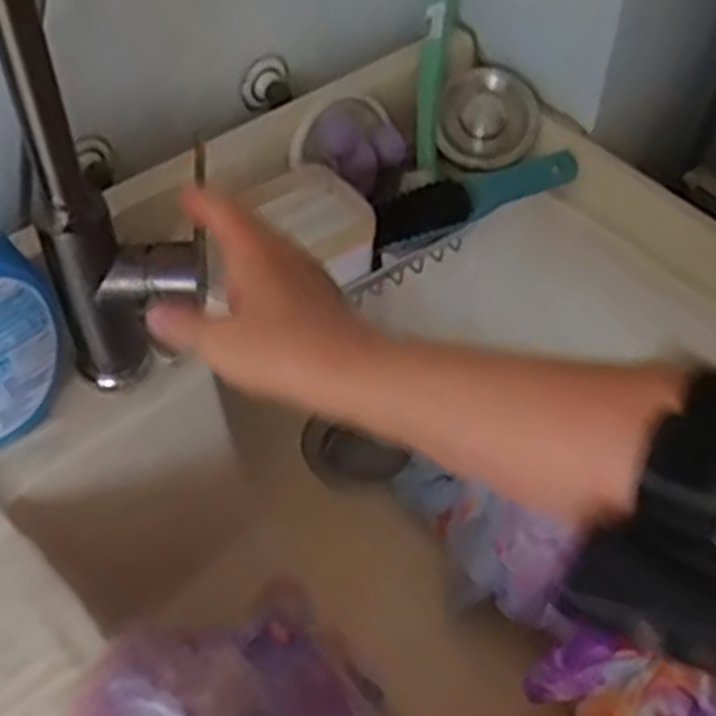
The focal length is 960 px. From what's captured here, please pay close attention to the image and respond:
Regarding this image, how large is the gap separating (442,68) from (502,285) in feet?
0.569

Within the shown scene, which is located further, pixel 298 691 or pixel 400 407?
pixel 298 691

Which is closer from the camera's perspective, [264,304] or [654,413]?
[654,413]

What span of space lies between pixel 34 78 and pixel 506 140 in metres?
0.385

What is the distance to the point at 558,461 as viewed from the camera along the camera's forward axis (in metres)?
0.375

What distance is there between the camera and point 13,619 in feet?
1.694

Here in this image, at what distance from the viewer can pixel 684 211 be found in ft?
2.264

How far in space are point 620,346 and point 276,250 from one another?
1.215 feet

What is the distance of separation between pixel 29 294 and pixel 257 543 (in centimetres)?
36.8

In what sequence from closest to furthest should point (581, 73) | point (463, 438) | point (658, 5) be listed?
point (463, 438) < point (658, 5) < point (581, 73)

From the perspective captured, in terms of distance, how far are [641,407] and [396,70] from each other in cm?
44.5

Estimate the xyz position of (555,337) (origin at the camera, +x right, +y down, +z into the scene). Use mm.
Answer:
(157, -17, 755)

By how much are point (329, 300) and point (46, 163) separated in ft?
0.561

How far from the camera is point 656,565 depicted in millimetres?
345

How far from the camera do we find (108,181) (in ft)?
2.135

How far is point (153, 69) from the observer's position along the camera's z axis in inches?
30.12

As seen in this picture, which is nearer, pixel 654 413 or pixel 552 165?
pixel 654 413

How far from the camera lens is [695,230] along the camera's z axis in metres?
0.684

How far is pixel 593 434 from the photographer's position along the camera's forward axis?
0.367 m

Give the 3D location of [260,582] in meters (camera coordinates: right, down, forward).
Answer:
(-0.085, 0.196, 0.838)

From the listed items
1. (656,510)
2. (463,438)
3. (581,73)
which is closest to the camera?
(656,510)

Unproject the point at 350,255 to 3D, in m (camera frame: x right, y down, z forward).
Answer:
(-0.005, -0.072, 0.678)

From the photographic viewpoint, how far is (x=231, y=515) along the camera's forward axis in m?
0.828
